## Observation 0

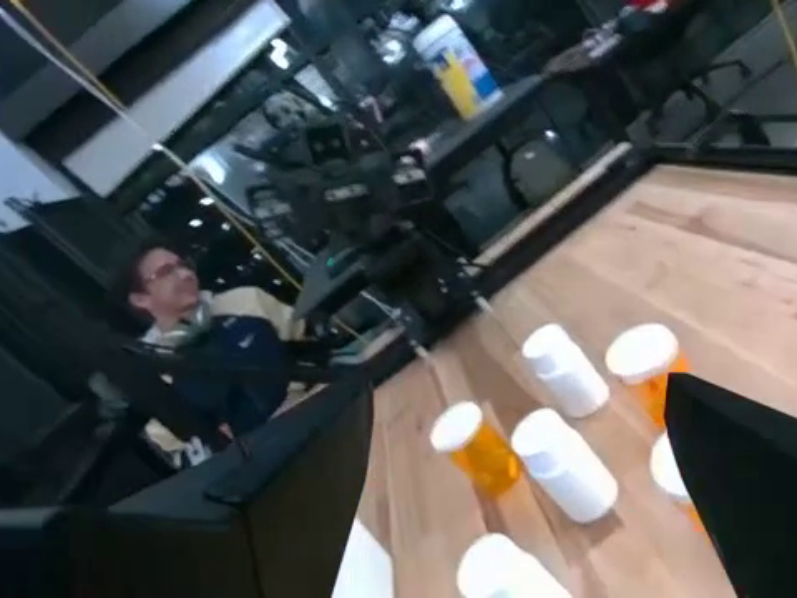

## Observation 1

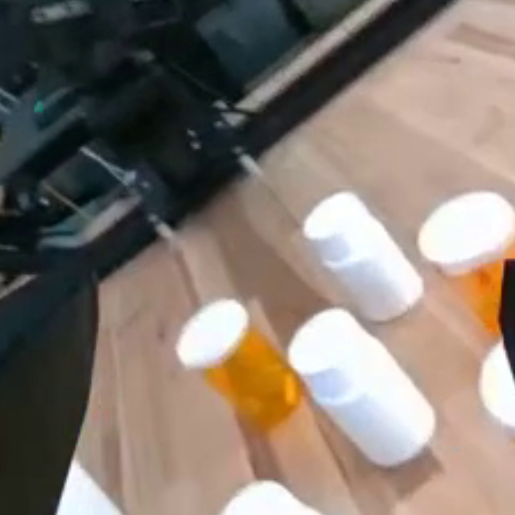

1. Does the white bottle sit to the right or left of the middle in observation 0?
Right.
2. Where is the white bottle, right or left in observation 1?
Right.
